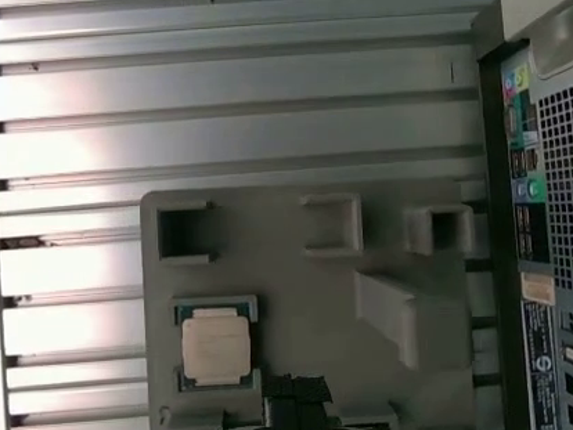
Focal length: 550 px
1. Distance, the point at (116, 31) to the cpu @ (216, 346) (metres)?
About 0.222 m.
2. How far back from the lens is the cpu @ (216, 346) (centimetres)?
About 35.0 cm.
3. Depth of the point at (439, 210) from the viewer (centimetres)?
About 33.7 cm.
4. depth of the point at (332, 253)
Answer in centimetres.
About 33.2 cm.
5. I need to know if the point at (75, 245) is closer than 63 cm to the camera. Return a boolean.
True
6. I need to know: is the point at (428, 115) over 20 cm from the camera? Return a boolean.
True
